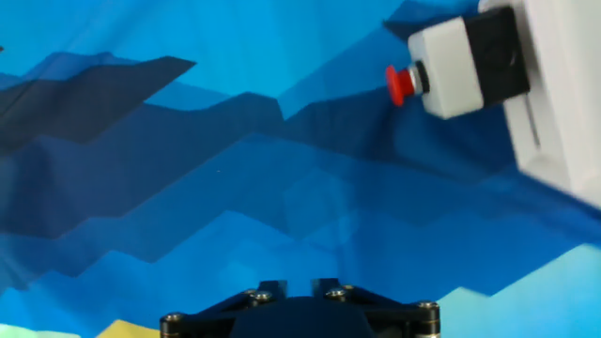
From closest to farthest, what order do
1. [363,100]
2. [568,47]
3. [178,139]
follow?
[568,47], [363,100], [178,139]

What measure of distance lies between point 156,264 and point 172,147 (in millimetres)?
132

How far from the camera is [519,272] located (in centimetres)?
42.6

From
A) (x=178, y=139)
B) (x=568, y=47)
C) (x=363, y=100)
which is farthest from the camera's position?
(x=178, y=139)

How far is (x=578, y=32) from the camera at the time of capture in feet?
0.900

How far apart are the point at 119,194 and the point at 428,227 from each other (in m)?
0.326

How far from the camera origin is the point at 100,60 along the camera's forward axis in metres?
0.430

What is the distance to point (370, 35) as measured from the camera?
0.400m

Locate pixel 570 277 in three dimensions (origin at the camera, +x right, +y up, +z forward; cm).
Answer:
(26.4, -10.2, 42.2)

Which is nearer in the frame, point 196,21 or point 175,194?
point 196,21

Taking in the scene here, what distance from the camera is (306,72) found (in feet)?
1.352

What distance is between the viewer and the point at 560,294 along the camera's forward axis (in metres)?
0.426

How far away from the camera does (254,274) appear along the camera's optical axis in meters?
0.458

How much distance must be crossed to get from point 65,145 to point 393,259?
1.201 feet

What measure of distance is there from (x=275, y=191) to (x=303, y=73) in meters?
0.121

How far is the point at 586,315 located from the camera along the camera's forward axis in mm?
427

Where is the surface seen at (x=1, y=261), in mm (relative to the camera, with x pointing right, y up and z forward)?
(-348, -99, 485)

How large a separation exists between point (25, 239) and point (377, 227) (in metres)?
0.391

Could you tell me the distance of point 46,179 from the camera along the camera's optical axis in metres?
0.462

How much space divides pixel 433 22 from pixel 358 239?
0.728ft

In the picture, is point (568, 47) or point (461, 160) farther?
point (461, 160)

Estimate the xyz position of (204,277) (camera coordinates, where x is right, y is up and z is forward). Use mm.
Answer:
(-109, -112, 465)
